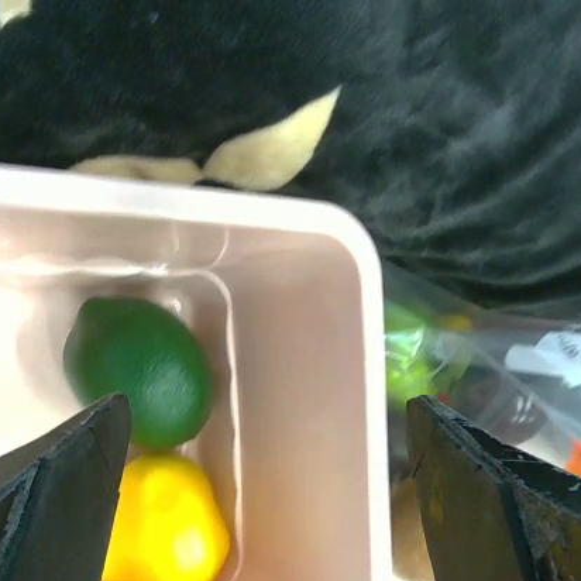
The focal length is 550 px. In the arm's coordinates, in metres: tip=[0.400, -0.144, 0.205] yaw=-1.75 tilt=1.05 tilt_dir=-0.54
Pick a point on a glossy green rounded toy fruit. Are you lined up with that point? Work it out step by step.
Glossy green rounded toy fruit: at (127, 346)
Going straight down, the gripper lands at: (97, 393)
Offset right in the picture ≈ 0.000 m
Offset up in the picture ≈ 0.024 m
Picture right, in the arm's axes = (cos(yaw), sin(yaw)) = (cos(-1.75), sin(-1.75)) = (-0.178, -0.984)
Picture up, in the arm's axes = (-sin(yaw), cos(yaw)) = (0.984, -0.178)
Move = offset right × picture right + offset up × picture up = 0.000 × (-0.178, -0.984) + 0.024 × (0.984, -0.178) = (0.024, -0.004) m
Goal = tip + move = (0.400, -0.144) + (0.024, -0.004) = (0.424, -0.148) m
Distance to move = √(0.024² + (-0.004)²) = 0.024 m
Lined up (within 0.02 m)? 0.024 ≥ 0.02, so no
